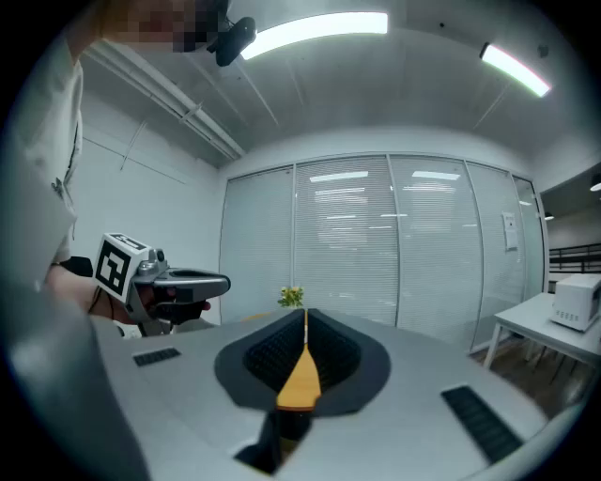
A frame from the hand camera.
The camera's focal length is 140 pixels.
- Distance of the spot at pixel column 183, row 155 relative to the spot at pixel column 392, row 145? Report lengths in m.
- They're about 2.654m apart.
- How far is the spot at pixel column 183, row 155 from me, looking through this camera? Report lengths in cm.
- About 144.1cm from the camera.
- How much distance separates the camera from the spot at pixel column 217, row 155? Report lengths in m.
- Depth: 1.987m.
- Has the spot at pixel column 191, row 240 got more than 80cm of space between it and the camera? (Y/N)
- Y
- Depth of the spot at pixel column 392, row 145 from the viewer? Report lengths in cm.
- Depth: 127.7cm.
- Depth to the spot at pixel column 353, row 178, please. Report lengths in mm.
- Estimated at 1389mm.
